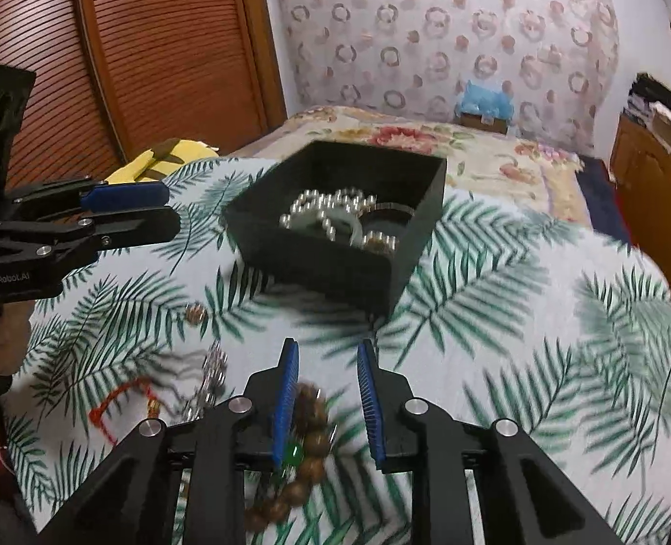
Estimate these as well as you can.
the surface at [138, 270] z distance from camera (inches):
10.0
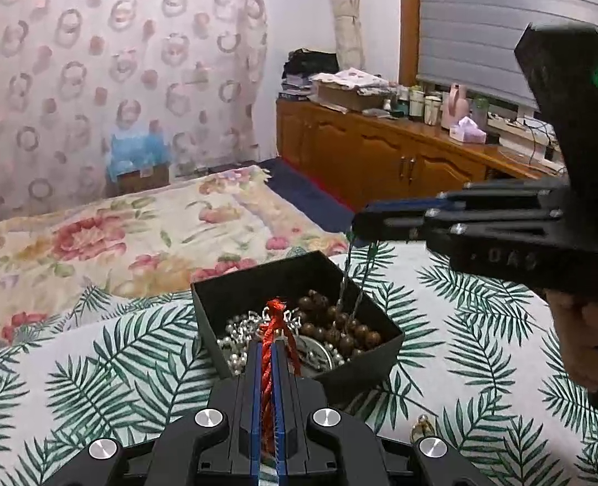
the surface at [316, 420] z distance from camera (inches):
3.0
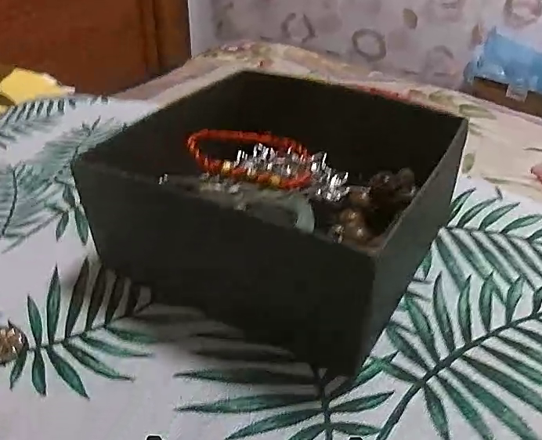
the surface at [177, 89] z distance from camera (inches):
44.5
